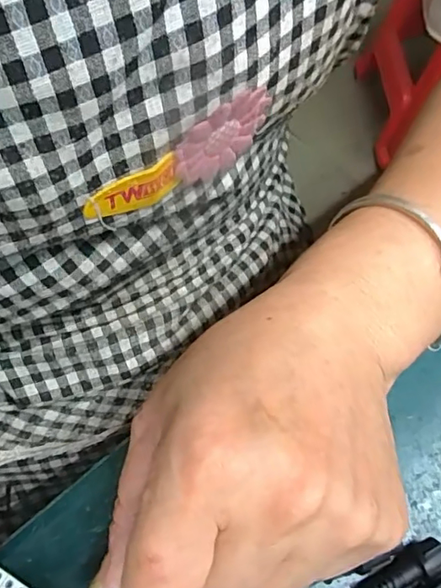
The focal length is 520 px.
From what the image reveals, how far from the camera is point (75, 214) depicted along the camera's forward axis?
0.178 meters

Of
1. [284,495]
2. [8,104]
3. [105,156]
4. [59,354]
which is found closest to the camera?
[284,495]

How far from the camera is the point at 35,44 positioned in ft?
0.444

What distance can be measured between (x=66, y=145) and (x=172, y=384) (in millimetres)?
75

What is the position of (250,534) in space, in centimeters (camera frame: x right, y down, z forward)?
(0.8, 6.0, 12.4)

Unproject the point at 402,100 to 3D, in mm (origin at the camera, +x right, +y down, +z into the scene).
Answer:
(391, -408, 1201)

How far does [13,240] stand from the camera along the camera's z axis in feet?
0.573

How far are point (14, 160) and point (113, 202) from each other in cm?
3.8

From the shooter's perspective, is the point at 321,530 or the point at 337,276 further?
the point at 337,276

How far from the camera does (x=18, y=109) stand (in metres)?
0.142

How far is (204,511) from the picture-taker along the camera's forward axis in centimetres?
12.2

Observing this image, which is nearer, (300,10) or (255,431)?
(255,431)

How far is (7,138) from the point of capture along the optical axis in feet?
0.483

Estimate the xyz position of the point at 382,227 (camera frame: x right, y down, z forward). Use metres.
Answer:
(0.057, -0.022, 0.189)

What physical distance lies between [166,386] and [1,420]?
12.4 centimetres

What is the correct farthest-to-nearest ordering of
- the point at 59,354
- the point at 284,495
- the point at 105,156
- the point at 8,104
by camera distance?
the point at 59,354, the point at 105,156, the point at 8,104, the point at 284,495

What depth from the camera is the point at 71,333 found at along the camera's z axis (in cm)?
25.4

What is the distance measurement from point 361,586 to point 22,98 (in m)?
0.190

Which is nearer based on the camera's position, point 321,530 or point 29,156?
point 321,530

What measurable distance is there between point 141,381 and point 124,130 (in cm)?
12.7

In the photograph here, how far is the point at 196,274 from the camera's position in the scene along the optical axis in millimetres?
275

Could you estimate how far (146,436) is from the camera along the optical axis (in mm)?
163

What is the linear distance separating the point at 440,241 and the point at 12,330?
0.189 m
